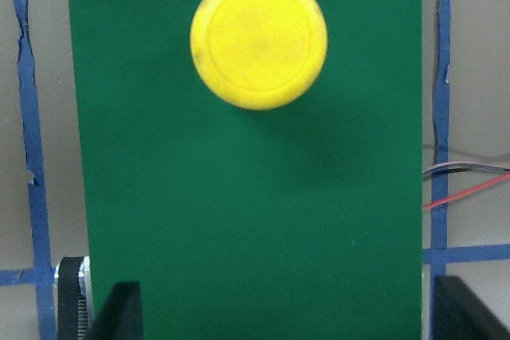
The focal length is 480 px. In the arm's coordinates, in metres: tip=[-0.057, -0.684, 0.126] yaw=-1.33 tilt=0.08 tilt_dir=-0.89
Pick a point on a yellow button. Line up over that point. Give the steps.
Yellow button: at (259, 28)
Spot straight below the gripper: (265, 235)
Gap right in the picture ≈ -0.005 m
Gap up in the picture ≈ 0.087 m
Picture right, in the arm's axes = (cos(yaw), sin(yaw)) = (cos(-1.33), sin(-1.33)) = (0.238, -0.971)
Picture up, in the arm's axes = (-sin(yaw), cos(yaw)) = (0.971, 0.238)
Move = gap right * picture right + gap up * picture up = -0.005 * (0.238, -0.971) + 0.087 * (0.971, 0.238) = (0.083, 0.026) m
Target = tip + move = (-0.057, -0.684) + (0.083, 0.026) = (0.026, -0.658) m
Distance to move = sqrt(0.083^2 + 0.026^2) = 0.087 m
Lined up already (within 0.02 m)? 0.087 >= 0.02, so no
